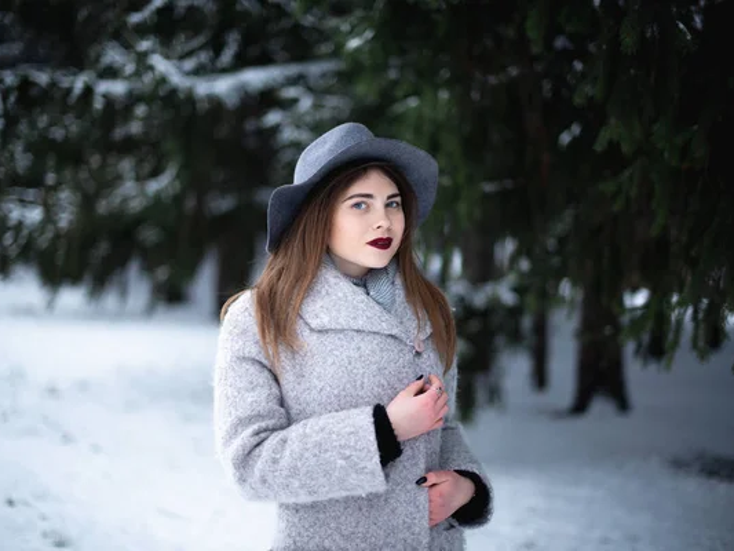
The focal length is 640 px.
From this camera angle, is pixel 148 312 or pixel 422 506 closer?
pixel 422 506

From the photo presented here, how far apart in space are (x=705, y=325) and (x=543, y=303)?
2.31 metres

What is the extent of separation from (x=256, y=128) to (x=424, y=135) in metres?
5.85

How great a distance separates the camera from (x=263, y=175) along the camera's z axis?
11.3 metres

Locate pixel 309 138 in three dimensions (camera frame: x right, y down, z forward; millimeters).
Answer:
(-651, -1540, 7198)

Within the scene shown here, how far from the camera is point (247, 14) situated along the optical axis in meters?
6.20

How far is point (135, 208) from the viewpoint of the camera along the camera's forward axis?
9.47m

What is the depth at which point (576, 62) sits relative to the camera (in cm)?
448

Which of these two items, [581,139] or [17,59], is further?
[17,59]

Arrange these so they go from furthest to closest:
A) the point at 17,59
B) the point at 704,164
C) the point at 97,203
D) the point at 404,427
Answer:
the point at 97,203
the point at 17,59
the point at 704,164
the point at 404,427

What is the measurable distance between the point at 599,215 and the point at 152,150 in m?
6.69

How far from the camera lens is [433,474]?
1.85 m

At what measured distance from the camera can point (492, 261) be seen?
26.1 feet

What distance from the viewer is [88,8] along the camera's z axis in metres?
5.18

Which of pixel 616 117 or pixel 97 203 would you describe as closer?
pixel 616 117

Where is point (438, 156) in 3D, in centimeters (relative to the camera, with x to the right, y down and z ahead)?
(52, -87, 469)

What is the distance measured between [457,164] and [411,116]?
0.67 meters

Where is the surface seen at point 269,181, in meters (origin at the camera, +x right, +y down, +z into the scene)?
(-1.75, -1.69, 11.44)

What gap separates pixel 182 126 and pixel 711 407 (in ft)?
25.6

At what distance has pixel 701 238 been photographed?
3183 millimetres

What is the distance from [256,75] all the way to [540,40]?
404cm

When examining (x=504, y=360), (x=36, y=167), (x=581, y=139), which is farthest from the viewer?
(x=504, y=360)

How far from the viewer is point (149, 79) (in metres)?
5.85
